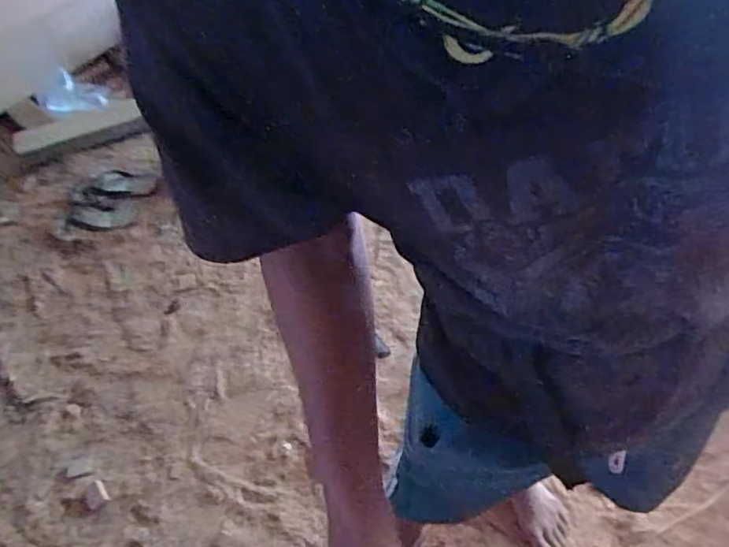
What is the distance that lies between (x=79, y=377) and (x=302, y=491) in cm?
61.5

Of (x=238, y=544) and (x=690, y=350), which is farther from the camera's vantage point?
(x=238, y=544)

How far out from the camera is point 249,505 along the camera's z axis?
4.106ft

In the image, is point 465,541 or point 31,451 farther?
point 31,451

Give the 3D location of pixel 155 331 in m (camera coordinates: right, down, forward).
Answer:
(-0.513, 0.142, 1.467)

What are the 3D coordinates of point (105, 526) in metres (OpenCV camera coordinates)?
(-0.538, 0.525, 1.241)

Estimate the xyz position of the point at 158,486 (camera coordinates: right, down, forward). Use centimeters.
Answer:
(-44.2, 45.7, 128.3)

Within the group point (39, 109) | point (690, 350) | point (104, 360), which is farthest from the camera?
point (39, 109)

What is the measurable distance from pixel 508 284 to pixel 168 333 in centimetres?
125.4

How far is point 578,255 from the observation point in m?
0.321

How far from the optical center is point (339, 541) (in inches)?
17.71

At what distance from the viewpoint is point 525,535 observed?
118.7cm

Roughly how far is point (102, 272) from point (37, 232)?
7.88 inches

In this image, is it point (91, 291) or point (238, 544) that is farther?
point (91, 291)

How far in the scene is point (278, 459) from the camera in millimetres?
1300

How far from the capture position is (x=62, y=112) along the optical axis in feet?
5.237

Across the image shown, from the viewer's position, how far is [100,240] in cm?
155.7

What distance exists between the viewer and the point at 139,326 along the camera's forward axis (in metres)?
1.478

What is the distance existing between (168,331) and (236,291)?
0.190m

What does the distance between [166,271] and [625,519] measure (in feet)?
3.917

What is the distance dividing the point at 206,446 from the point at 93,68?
42.54 inches

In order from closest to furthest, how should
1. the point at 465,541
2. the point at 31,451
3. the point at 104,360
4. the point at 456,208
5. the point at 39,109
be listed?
the point at 456,208, the point at 465,541, the point at 31,451, the point at 104,360, the point at 39,109

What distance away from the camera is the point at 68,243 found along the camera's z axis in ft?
5.038
